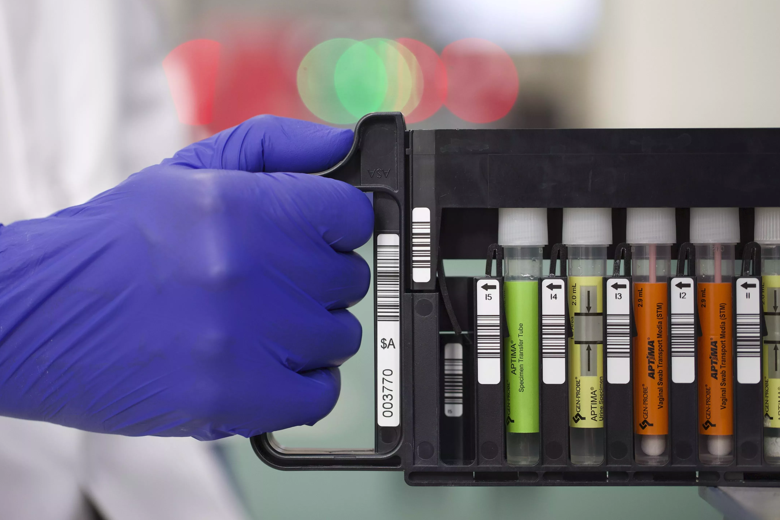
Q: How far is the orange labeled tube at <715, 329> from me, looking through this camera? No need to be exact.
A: It's roughly 23 cm from the lens.
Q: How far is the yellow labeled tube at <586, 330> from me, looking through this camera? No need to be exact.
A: It's roughly 23 cm from the lens.
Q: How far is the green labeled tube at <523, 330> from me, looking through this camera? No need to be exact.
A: It's roughly 22 cm from the lens.
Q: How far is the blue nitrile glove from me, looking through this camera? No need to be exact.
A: It's roughly 22 cm from the lens.
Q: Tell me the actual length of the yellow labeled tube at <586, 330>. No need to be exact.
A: Probably 10 cm.
